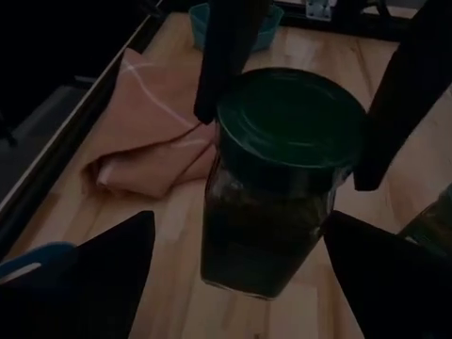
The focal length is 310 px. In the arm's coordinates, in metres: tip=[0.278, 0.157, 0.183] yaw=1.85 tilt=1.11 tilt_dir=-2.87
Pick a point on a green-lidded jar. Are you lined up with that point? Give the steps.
Green-lidded jar: at (291, 117)
Where the gripper would land if lowered straight down: (243, 225)
Gap right in the image ≈ 0.011 m
Gap up in the image ≈ 0.008 m
Image right, in the arm's axes = (cos(yaw), sin(yaw)) = (cos(1.85), sin(1.85)) = (-0.276, 0.961)
Image up, in the arm's axes = (-sin(yaw), cos(yaw)) = (-0.961, -0.276)
Move = gap right × image right + gap up × image up = 0.011 × (-0.276, 0.961) + 0.008 × (-0.961, -0.276) = (-0.011, 0.008) m
Target = tip + move = (0.278, 0.157) + (-0.011, 0.008) = (0.267, 0.165) m
Length of the move = √((-0.011)² + 0.008²) = 0.014 m
Lined up (within 0.02 m)? 0.014 < 0.02, so yes
